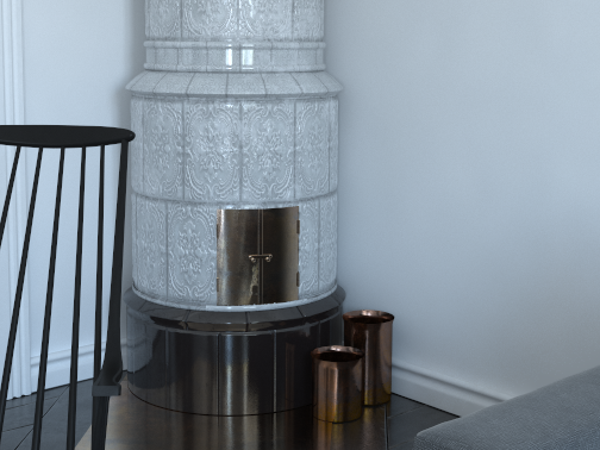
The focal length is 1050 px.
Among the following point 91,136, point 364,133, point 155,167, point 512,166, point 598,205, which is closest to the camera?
point 91,136

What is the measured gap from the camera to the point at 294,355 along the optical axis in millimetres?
3417

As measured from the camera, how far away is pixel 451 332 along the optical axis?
11.2ft

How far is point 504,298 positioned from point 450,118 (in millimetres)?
585

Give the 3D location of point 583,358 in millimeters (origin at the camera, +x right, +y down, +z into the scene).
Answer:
(817, 383, 3035)

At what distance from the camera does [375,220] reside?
11.8 feet

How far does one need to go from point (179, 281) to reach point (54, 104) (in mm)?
745

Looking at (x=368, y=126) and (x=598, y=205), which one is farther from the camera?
(x=368, y=126)

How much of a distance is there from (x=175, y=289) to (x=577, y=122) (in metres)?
1.36

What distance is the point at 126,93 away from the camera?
3.69m

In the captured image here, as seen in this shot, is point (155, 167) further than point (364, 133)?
No

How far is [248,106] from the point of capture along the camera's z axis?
324cm

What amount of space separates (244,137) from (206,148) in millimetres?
124

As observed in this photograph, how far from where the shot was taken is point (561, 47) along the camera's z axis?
2.96 metres

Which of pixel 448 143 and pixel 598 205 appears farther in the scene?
pixel 448 143

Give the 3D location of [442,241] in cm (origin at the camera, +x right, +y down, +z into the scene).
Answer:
(46, 5, 339)

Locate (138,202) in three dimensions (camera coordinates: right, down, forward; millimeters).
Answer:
(-533, -74, 3473)

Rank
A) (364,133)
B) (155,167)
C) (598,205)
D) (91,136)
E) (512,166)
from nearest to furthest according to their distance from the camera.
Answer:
(91,136), (598,205), (512,166), (155,167), (364,133)

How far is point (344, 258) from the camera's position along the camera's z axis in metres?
3.74

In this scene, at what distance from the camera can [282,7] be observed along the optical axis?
3280 mm

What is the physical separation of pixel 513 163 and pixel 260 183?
784mm

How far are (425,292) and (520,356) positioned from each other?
408 millimetres

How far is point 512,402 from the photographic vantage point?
2099 millimetres
